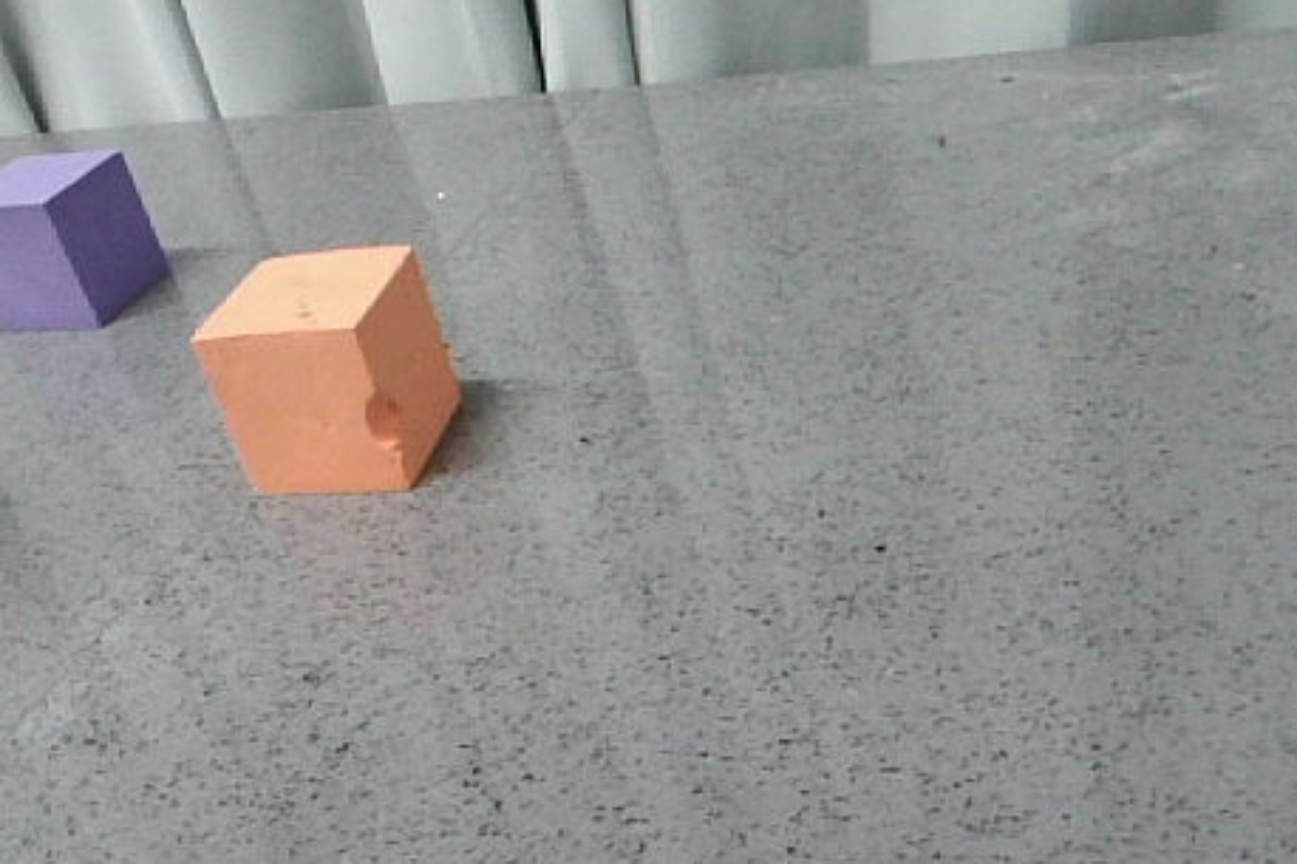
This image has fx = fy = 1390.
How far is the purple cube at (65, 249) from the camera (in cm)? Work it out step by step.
Physical span ≈ 8.8 cm
Edges: (17, 159), (103, 321)
Span in pixels = √((103 − 17)² + (321 − 159)²) = 183 px
Depth = focal length × physical span / span in pixels = 1390 × 8.8 / 183 = 66.8 cm
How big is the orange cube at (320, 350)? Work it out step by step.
Physical span ≈ 8.8 cm
Edges: (289, 255), (367, 489)
Span in pixels = √((367 − 289)² + (489 − 255)²) = 247 px
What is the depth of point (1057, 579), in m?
0.377
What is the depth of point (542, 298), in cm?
57.7
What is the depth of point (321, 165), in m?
0.758
